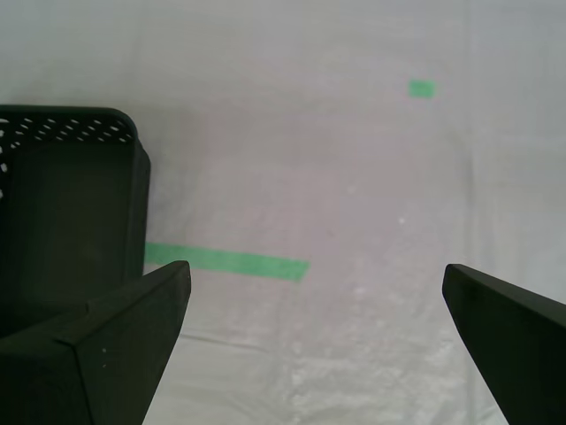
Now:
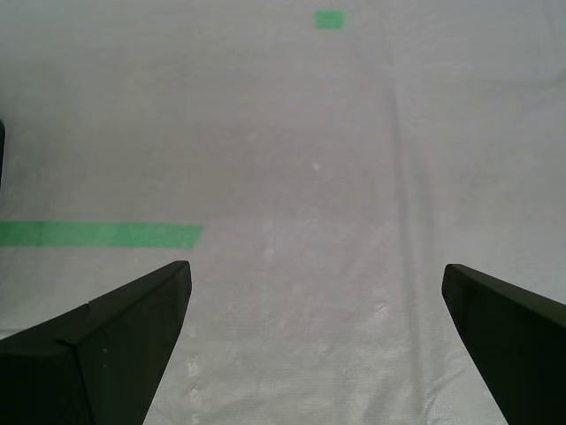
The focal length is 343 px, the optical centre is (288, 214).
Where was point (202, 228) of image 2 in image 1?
[308, 265]
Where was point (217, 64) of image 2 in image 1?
[325, 121]
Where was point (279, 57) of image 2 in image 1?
[377, 119]
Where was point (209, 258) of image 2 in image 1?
[312, 290]
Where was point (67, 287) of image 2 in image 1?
[200, 302]
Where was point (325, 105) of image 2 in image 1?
[413, 167]
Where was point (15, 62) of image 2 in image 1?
[160, 105]
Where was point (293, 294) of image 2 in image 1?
[377, 326]
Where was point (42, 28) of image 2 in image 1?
[181, 77]
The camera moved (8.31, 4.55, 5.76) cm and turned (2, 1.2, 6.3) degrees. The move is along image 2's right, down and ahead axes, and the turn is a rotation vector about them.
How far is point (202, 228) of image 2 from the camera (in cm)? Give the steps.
Match in image 1: (308, 265)
Lens distortion: small
Corrected for the turn = (308, 265) rotated by (-2, -1.2, -6.3) degrees = (307, 275)
Shift in x = 307 - 202 = 105 px
Pixels from centre = 307 - 288 = 19 px
Depth = (focal length * move right - pixels from centre * move ahead) / shift = (343 * 8.31 - 19 * 5.76) / 105 = (2850.33 - 109.44) / 105 = 2740.89 / 105 = 26.1 cm
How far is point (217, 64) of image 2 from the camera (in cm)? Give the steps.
Match in image 1: (325, 121)
Lens distortion: small
Corrected for the turn = (325, 121) rotated by (-2, -1.2, -6.3) degrees = (308, 131)
Shift in x = 308 - 217 = 91 px
Pixels from centre = 308 - 288 = 20 px
Depth = (focal length * move right - pixels from centre * move ahead) / shift = (343 * 8.31 - 20 * 5.76) / 91 = (2850.33 - 115.2) / 91 = 2735.13 / 91 = 30.1 cm
